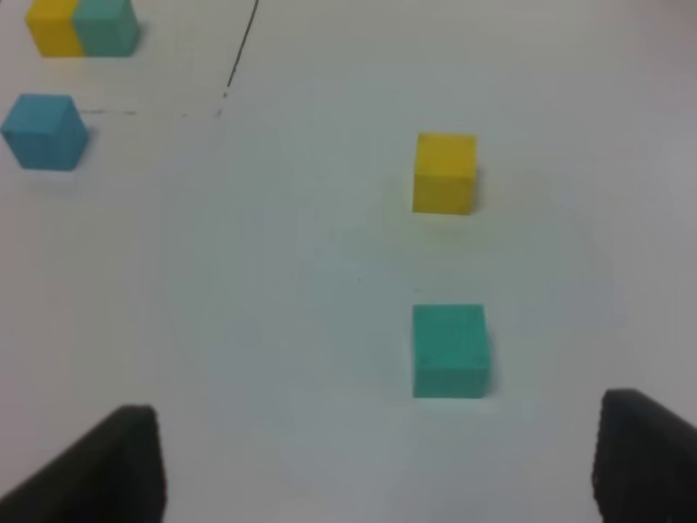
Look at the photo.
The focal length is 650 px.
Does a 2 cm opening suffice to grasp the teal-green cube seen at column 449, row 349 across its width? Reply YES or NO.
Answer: NO
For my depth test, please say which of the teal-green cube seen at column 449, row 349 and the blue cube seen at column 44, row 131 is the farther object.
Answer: the blue cube
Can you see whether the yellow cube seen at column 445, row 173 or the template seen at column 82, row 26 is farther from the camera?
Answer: the template
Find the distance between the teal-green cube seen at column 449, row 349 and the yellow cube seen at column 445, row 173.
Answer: about 13.3 cm
